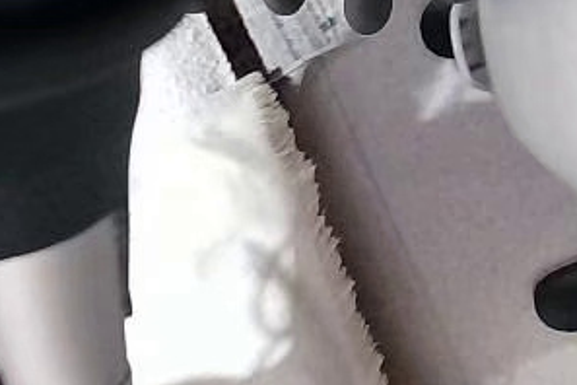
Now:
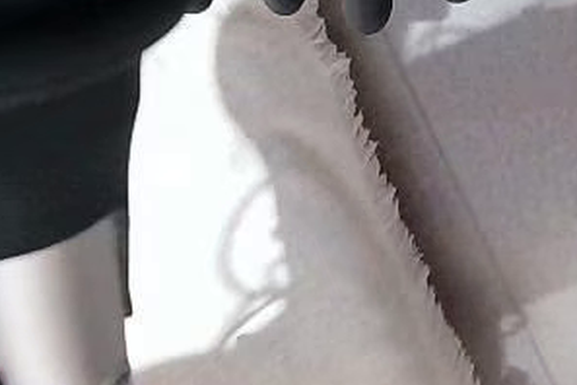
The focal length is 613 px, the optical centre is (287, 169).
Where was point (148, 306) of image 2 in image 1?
out of view
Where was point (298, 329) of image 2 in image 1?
out of view
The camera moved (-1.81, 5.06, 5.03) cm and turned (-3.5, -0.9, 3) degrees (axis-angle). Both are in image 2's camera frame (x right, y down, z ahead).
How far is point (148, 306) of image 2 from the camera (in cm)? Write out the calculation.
Same point in image 1: out of view, so can't triangulate
Depth by eye ≈ 36.4 cm
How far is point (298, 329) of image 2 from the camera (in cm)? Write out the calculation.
Same point in image 1: out of view, so can't triangulate
Depth by eye ≈ 42.0 cm
